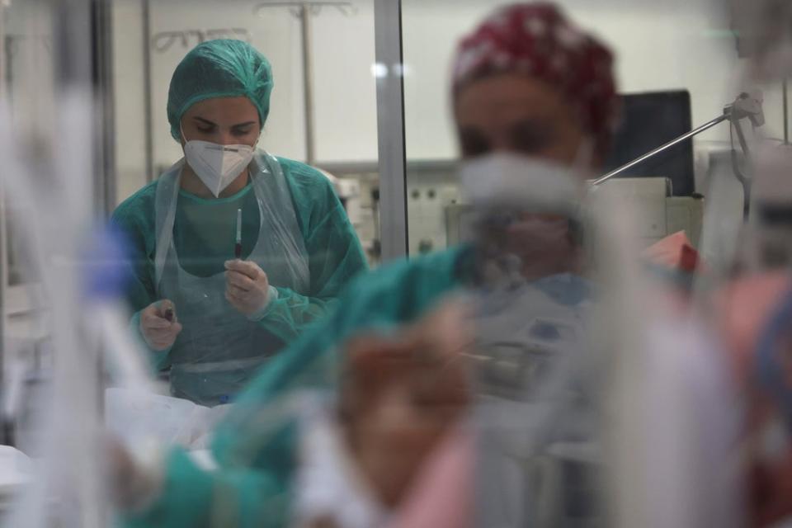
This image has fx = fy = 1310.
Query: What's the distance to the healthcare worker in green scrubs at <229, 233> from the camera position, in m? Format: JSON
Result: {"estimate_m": 2.603}
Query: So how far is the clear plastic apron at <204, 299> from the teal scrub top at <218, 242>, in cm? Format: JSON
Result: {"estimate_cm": 12.0}
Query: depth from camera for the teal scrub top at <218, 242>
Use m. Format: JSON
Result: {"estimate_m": 2.601}
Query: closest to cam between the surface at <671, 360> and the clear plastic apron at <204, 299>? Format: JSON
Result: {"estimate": "surface at <671, 360>"}
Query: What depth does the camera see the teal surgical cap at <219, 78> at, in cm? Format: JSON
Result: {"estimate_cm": 259.0}
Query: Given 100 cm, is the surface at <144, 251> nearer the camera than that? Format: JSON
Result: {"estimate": false}
